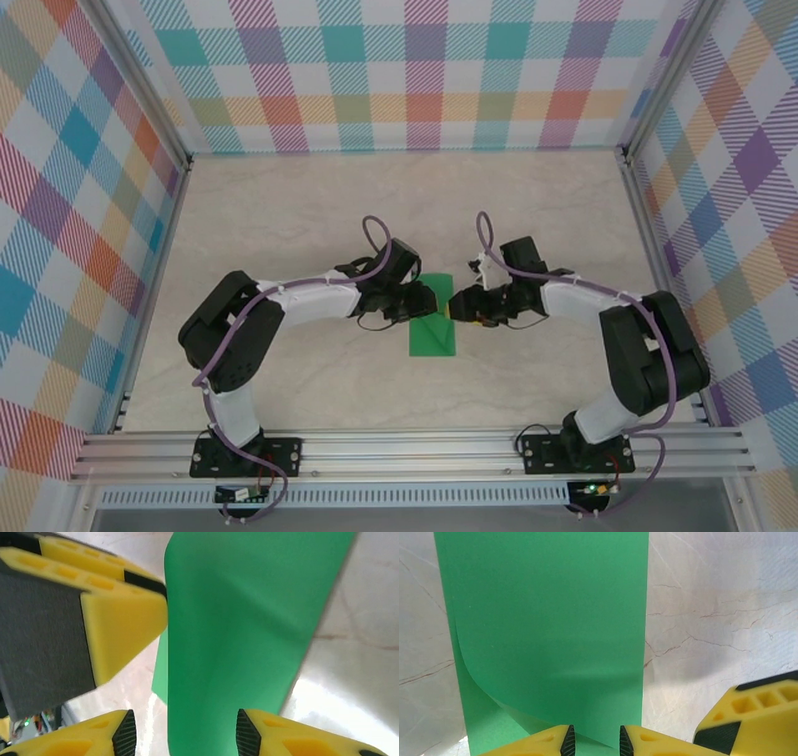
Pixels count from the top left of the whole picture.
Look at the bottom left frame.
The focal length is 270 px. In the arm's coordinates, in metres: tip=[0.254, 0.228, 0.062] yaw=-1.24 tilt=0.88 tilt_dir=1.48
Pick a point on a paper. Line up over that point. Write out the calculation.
Paper: at (260, 594)
Going straight down, the gripper lands at: (269, 684)
Gap right in the image ~ -0.006 m
Gap up in the image ~ 0.042 m
Image right, in the arm's axes = (cos(yaw), sin(yaw)) = (cos(-1.24), sin(-1.24)) = (0.325, -0.946)
Image up, in the arm's axes = (-sin(yaw), cos(yaw)) = (0.946, 0.325)
Move = gap right * image right + gap up * image up = -0.006 * (0.325, -0.946) + 0.042 * (0.946, 0.325) = (0.038, 0.019) m
New position = tip + move = (0.254, 0.228) + (0.038, 0.019) = (0.292, 0.247) m
Distance to move = sqrt(0.038**2 + 0.019**2) = 0.042 m
Lined up before moving (within 0.02 m)? 0.042 >= 0.02, so no
